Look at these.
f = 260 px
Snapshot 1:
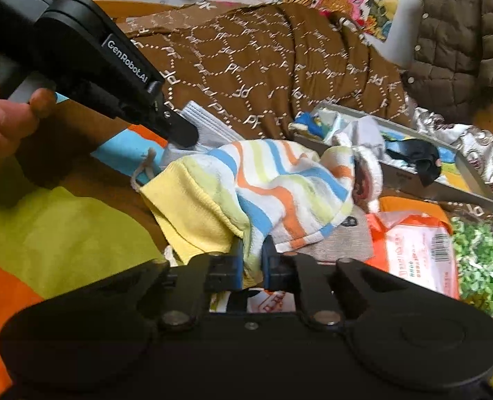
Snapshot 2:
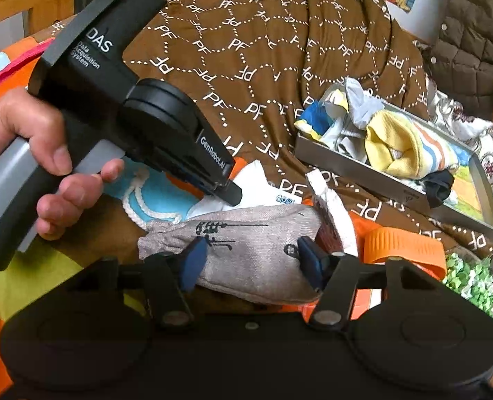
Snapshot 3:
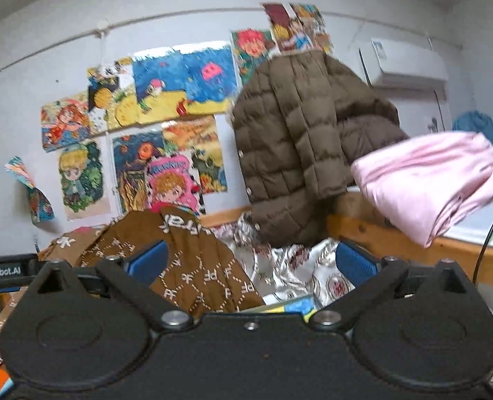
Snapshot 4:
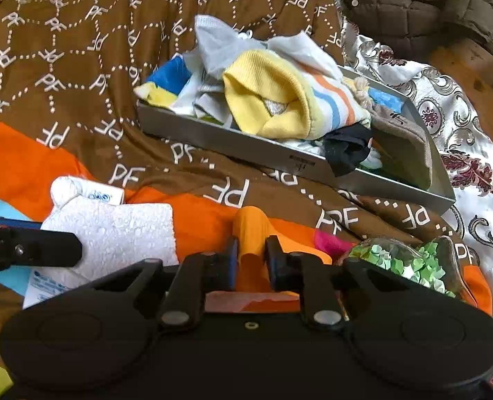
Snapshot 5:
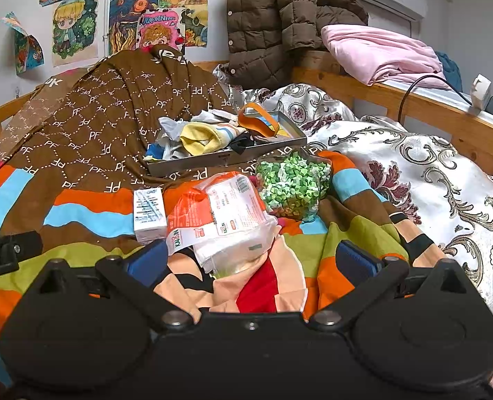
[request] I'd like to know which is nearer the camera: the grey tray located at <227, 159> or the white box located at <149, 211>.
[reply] the white box
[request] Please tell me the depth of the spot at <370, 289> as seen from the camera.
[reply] 6.8 cm
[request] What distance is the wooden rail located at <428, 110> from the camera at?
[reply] 44.0 cm
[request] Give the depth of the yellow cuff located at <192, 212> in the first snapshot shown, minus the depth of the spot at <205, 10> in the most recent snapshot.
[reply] -100.5 cm
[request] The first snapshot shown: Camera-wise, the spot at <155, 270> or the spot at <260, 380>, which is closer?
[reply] the spot at <260, 380>
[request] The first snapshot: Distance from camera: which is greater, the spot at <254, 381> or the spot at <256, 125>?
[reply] the spot at <256, 125>
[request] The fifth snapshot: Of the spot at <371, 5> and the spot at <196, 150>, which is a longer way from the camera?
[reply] the spot at <371, 5>
